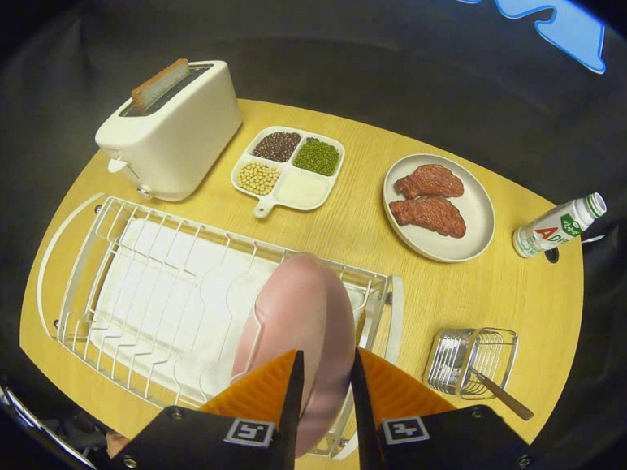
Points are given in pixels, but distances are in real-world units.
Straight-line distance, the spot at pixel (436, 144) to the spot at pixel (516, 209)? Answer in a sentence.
The spot at pixel (436, 144) and the spot at pixel (516, 209) are 22.7 centimeters apart.
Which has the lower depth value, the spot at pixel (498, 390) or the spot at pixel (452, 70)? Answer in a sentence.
Looking at the spot at pixel (498, 390) and the spot at pixel (452, 70), what sits nearer the lens is the spot at pixel (498, 390).
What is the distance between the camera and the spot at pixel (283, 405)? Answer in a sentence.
The spot at pixel (283, 405) sits 8.2 centimeters from the camera.
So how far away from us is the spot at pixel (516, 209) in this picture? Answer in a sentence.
The spot at pixel (516, 209) is at a depth of 41.6 centimeters.
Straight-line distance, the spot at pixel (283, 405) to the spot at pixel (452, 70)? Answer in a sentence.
In the real scene, the spot at pixel (283, 405) and the spot at pixel (452, 70) are separated by 51.1 centimeters, point to point.
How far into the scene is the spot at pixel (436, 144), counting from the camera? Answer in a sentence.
Relative to the camera, the spot at pixel (436, 144) sits at a depth of 48.7 centimeters.
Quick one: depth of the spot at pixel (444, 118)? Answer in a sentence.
The spot at pixel (444, 118) appears at a camera distance of 41.8 centimeters.
